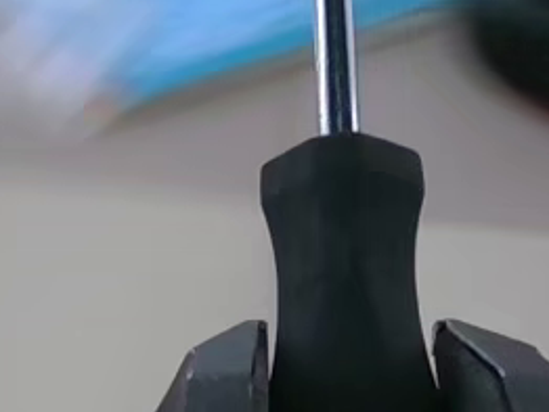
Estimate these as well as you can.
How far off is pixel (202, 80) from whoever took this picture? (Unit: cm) 34.9 centimetres
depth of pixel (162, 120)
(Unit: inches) 13.6 inches
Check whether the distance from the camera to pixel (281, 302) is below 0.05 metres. nope
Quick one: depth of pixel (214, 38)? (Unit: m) 0.362 metres
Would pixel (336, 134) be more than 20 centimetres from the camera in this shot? nope
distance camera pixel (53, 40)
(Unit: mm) 350 millimetres
